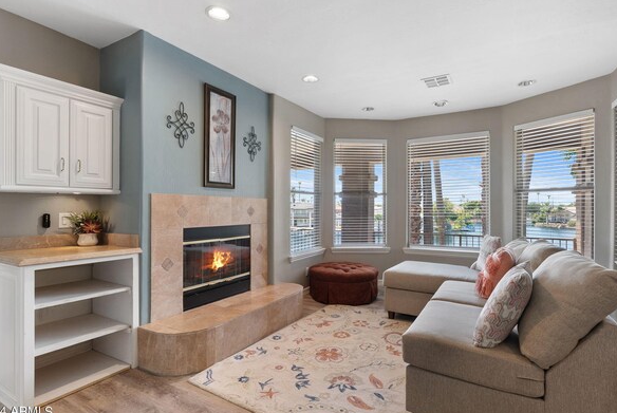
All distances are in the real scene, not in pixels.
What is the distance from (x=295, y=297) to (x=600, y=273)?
2689 mm

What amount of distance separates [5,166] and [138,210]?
2.75 feet

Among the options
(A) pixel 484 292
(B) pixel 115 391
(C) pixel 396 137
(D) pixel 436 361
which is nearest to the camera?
(D) pixel 436 361

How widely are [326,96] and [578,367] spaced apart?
3.61 meters

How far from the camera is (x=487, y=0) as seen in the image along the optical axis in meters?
2.20

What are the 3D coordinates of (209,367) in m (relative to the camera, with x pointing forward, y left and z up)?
(2.59, 0.76, -1.24)

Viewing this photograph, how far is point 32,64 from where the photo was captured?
2585mm

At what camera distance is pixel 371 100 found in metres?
4.36

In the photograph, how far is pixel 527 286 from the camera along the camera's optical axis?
1.75 meters

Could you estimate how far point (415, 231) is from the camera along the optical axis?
5.12 metres

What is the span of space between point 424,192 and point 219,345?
3.69 meters

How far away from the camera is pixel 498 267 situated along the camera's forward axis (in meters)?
2.77

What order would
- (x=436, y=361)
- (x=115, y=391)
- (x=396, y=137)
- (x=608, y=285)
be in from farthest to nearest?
(x=396, y=137) → (x=115, y=391) → (x=436, y=361) → (x=608, y=285)

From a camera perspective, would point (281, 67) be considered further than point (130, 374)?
Yes

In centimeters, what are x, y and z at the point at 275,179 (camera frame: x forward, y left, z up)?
(420, 42, 35)

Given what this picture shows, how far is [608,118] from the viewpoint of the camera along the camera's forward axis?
3.39 m

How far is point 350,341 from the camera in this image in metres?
3.08

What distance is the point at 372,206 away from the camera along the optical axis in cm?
529

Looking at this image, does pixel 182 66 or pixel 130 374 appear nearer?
pixel 130 374

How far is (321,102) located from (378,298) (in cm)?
279

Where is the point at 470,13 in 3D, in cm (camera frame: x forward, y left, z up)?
(235, -116, 139)

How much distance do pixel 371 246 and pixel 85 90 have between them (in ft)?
13.5

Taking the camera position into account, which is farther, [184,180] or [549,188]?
[549,188]
